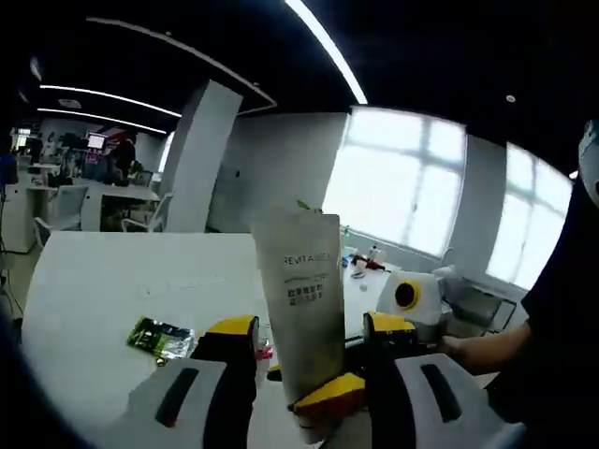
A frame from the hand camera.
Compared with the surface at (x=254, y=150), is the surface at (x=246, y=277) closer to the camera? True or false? True
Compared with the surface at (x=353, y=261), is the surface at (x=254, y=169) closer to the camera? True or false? False
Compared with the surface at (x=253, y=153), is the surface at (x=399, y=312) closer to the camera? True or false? True
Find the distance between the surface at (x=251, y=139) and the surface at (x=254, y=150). ~0.28 m
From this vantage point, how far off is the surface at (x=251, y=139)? ~3.52 m
